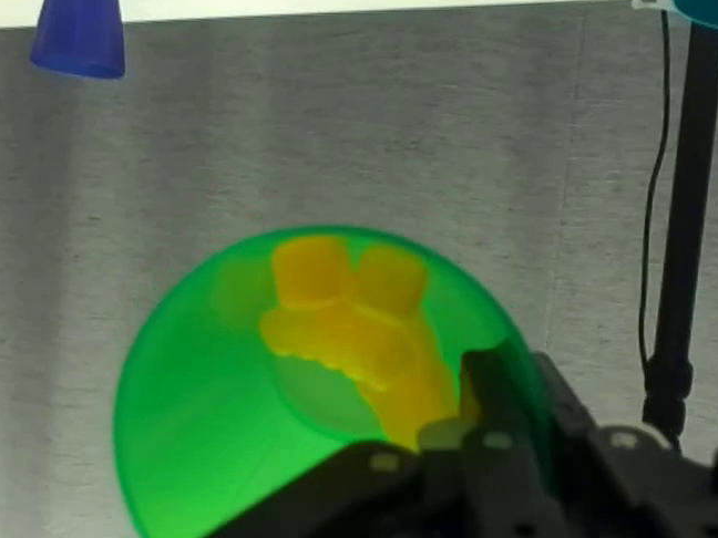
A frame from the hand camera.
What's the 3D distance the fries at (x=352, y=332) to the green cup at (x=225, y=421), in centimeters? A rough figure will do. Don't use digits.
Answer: three centimetres
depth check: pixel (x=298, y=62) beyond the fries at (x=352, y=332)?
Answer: yep
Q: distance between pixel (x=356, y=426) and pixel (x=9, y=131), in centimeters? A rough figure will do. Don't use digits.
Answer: one hundred twenty-five centimetres
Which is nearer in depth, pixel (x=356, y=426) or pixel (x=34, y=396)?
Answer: pixel (x=356, y=426)
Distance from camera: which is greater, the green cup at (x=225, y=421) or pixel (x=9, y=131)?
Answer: pixel (x=9, y=131)
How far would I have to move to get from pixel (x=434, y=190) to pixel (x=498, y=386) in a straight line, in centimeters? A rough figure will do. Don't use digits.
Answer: ninety-two centimetres
